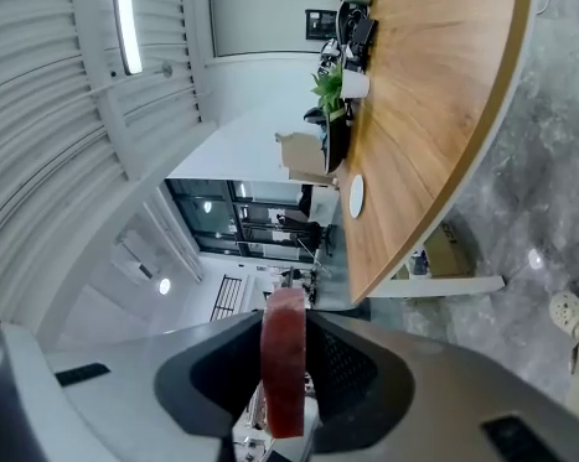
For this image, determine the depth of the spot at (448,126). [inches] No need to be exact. about 8 inches
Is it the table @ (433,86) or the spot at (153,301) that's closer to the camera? the table @ (433,86)
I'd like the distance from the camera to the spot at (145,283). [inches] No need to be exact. about 185 inches
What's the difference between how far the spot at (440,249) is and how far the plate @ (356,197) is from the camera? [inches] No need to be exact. about 8 inches
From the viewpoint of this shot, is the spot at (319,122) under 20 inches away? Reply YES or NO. NO
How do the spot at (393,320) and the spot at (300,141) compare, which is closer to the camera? the spot at (393,320)
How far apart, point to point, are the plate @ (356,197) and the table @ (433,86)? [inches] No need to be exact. about 18 inches
